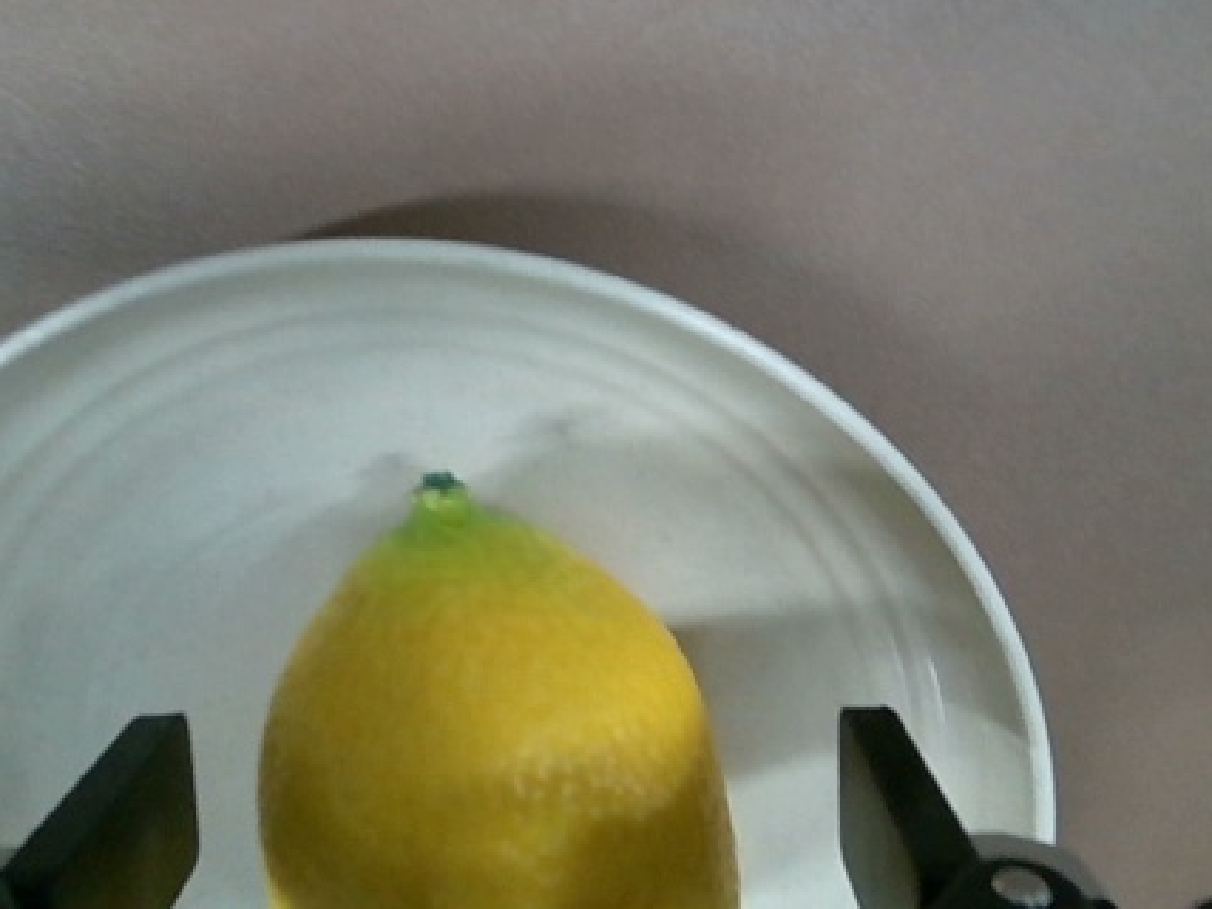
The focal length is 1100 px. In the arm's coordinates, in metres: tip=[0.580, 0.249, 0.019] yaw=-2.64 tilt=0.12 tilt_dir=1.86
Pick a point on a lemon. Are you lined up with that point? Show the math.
Lemon: at (492, 810)
Spot straight below the gripper: (518, 725)
Gap right in the picture ≈ 0.001 m
Gap up in the picture ≈ 0.014 m, after correcting for the viewing angle (in raw pixels, the point is below the landing spot)
Picture right, in the arm's axes = (cos(yaw), sin(yaw)) = (cos(-2.64), sin(-2.64)) = (-0.877, -0.481)
Picture up, in the arm's axes = (-sin(yaw), cos(yaw)) = (0.481, -0.877)
Move = gap right · picture right + gap up · picture up = 0.001 · (-0.877, -0.481) + 0.014 · (0.481, -0.877) = (0.006, -0.013) m
Target = tip + move = (0.580, 0.249) + (0.006, -0.013) = (0.586, 0.236) m
Length of the move = √(0.006² + (-0.013)²) = 0.014 m
Lined up (within 0.02 m)? 0.014 < 0.02, so yes
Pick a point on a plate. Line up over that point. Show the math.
Plate: at (103, 532)
Spot straight below the gripper: (518, 725)
Gap right in the picture ≈ -0.067 m
Gap up in the picture ≈ 0.024 m
Picture right, in the arm's axes = (cos(yaw), sin(yaw)) = (cos(-2.64), sin(-2.64)) = (-0.877, -0.481)
Picture up, in the arm's axes = (-sin(yaw), cos(yaw)) = (0.481, -0.877)
Move = gap right · picture right + gap up · picture up = -0.067 · (-0.877, -0.481) + 0.024 · (0.481, -0.877) = (0.070, 0.011) m
Target = tip + move = (0.580, 0.249) + (0.070, 0.011) = (0.650, 0.260) m
Length of the move = √(0.070² + 0.011²) = 0.071 m
Lined up already (within 0.02 m)? 0.071 ≥ 0.02, so no
